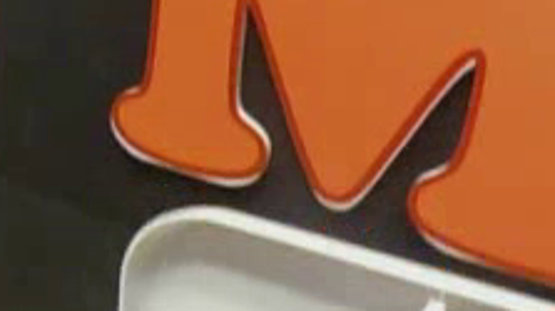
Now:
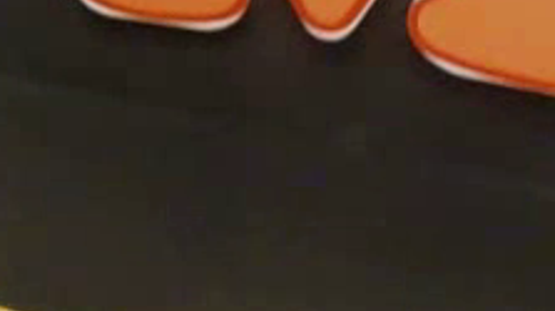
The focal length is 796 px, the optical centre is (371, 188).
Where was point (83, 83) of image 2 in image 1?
[114, 215]
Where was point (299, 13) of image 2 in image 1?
[311, 182]
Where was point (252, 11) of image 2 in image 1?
[269, 174]
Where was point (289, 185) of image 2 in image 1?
out of view
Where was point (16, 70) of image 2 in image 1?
[54, 192]
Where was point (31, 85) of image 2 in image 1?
[66, 208]
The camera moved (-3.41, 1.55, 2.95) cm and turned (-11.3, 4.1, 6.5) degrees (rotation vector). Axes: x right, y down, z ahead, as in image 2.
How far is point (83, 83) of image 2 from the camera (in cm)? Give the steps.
Same point in image 1: (114, 215)
Lens distortion: too large to triangulate
Estimated depth ≈ 47.7 cm
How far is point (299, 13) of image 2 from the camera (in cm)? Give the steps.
Same point in image 1: (311, 182)
Lens distortion: too large to triangulate
Estimated depth ≈ 40.3 cm
